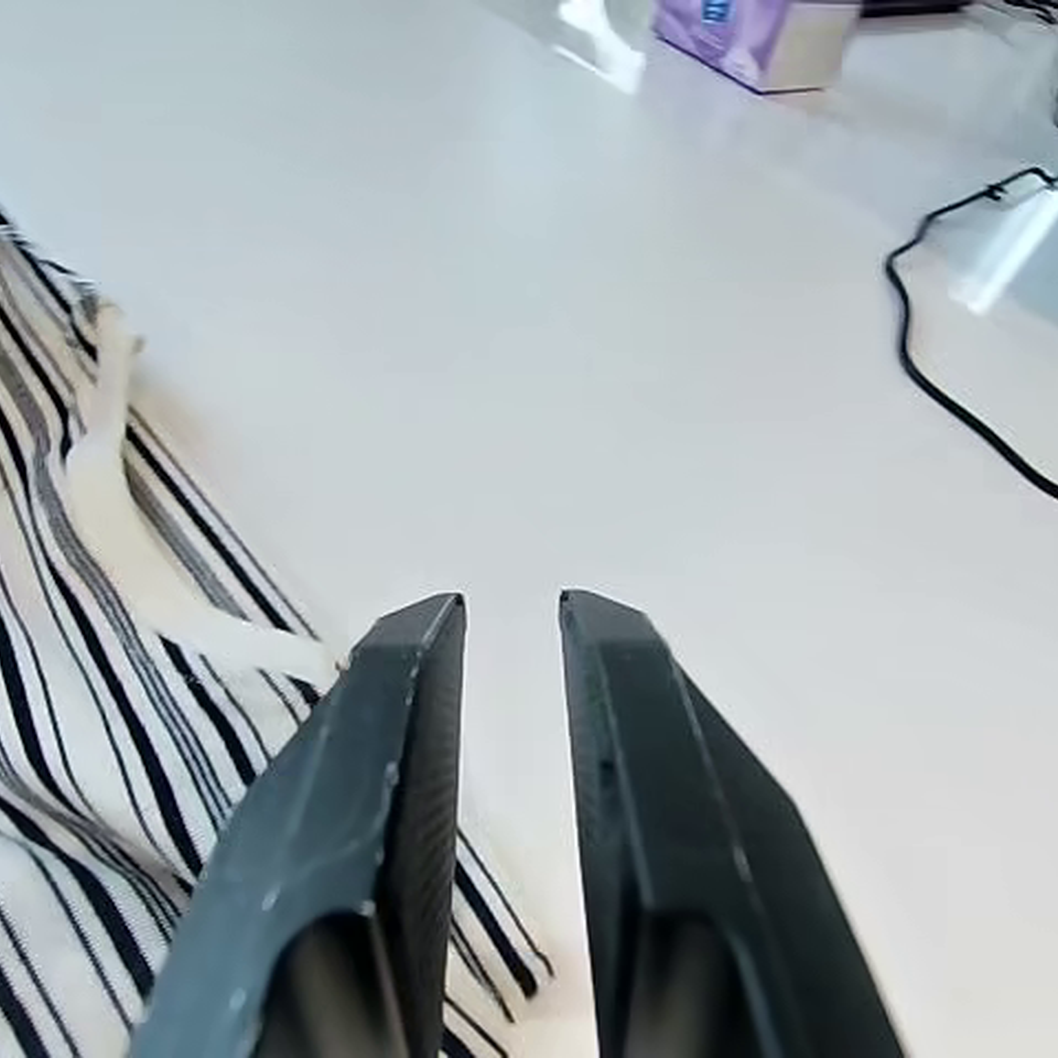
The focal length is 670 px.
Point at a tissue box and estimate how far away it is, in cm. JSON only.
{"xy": [781, 45], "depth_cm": 49.3}
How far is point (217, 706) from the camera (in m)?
0.17
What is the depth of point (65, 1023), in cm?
13.0
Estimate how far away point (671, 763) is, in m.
0.06
